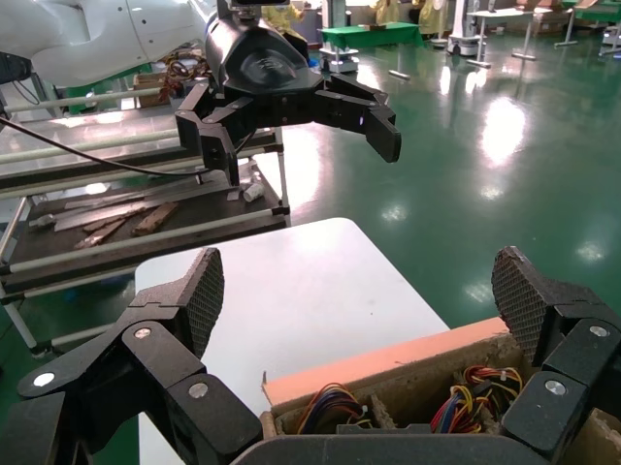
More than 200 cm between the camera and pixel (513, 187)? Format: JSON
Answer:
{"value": true}
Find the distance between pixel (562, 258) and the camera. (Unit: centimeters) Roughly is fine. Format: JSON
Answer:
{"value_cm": 219}
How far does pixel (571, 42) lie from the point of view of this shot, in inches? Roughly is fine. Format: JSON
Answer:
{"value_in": 255}
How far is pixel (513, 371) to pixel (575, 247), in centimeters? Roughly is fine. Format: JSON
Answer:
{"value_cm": 226}
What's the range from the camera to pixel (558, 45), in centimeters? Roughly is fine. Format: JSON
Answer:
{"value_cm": 634}
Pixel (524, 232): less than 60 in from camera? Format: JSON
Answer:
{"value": false}
